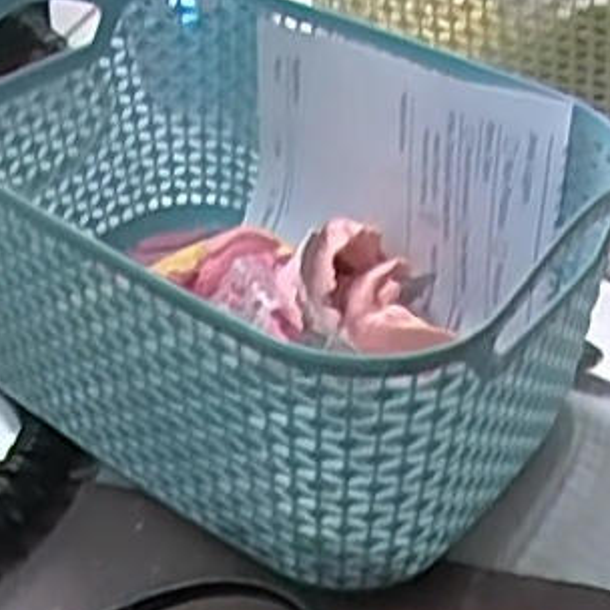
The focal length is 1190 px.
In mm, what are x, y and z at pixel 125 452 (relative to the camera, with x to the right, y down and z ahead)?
(-42, 34, 279)

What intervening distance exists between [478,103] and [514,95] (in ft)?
0.033

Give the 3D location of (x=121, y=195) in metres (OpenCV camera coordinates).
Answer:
(-0.057, -0.034, 0.369)

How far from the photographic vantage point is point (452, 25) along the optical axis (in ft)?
1.198

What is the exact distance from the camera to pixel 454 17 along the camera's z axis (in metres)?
0.363

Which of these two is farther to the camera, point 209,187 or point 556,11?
point 209,187

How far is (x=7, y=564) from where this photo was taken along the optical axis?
0.299 metres

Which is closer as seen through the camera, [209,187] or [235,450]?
[235,450]

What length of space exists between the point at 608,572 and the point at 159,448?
108 millimetres

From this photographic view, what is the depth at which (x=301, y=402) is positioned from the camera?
0.227 m

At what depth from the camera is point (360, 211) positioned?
1.132ft

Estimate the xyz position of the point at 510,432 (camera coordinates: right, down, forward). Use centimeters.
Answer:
(4.6, 2.8, 26.6)

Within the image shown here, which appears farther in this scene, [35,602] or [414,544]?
[35,602]

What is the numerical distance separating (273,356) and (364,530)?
0.165 ft

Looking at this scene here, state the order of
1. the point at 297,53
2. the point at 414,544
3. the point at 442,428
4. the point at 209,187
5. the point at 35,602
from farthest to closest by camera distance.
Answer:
the point at 209,187 > the point at 297,53 > the point at 35,602 > the point at 414,544 > the point at 442,428

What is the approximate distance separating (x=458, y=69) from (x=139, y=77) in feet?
0.340

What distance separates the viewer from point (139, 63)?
35.2cm

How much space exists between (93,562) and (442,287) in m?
0.118

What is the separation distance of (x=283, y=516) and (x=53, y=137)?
0.144m

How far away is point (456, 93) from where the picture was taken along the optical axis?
302mm

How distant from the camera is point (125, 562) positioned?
296 millimetres

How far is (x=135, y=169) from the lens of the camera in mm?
369

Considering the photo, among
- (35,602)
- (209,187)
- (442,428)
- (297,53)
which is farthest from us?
(209,187)
